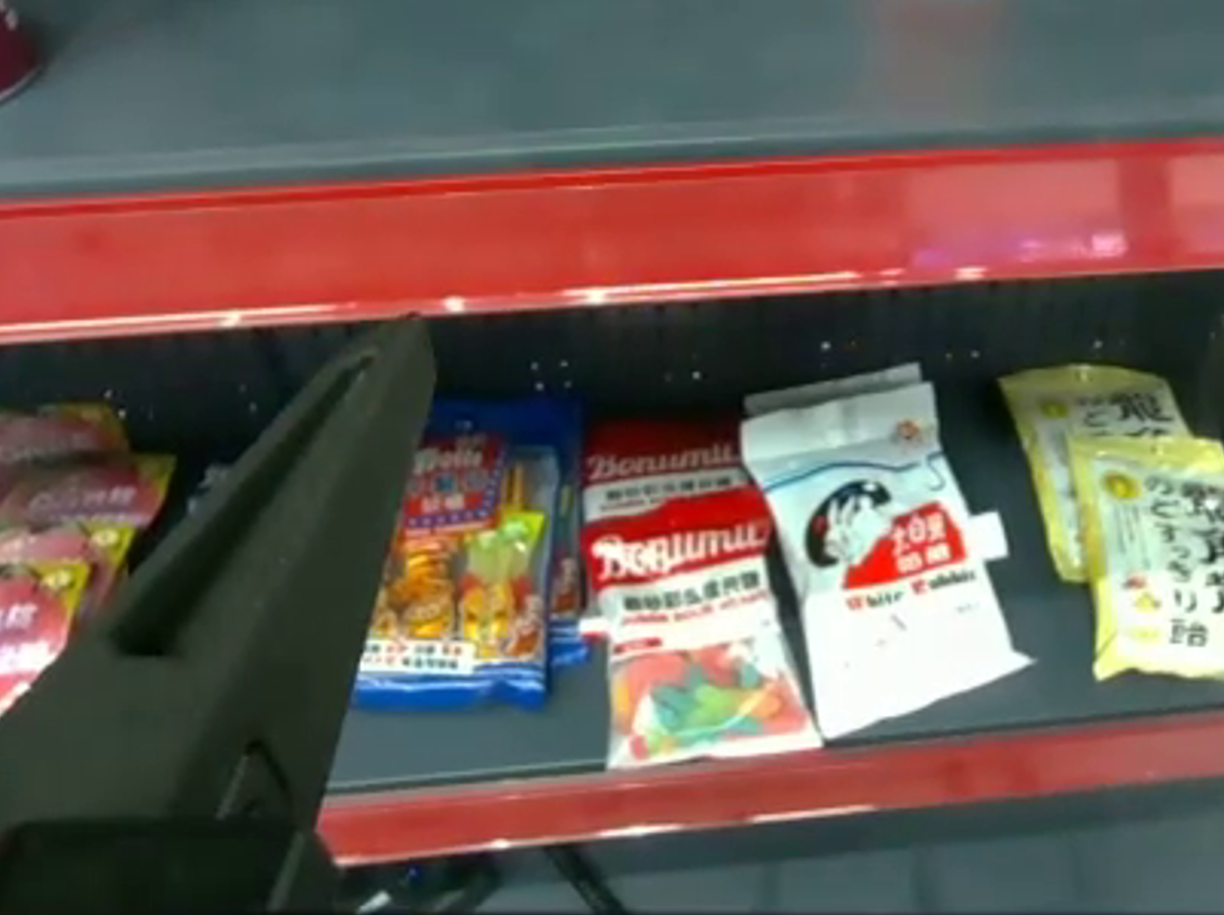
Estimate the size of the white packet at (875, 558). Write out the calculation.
True size ≈ 21.2 cm
Endpoints: (822, 404), (926, 704)
Size in pixels = √((926 - 822)² + (704 - 404)²) = 318 px
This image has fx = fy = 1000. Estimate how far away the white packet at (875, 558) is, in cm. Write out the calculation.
Depth = focal length · true size / size in pixels = 1000 · 21.2 / 318 = 66.7 cm
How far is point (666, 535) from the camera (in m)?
0.66
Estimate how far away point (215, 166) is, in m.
0.29
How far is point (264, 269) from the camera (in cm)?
29.3
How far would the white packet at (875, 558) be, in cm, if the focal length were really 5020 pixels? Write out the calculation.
Depth = focal length · true size / size in pixels = 5020 · 21.2 / 318 = 334.7 cm
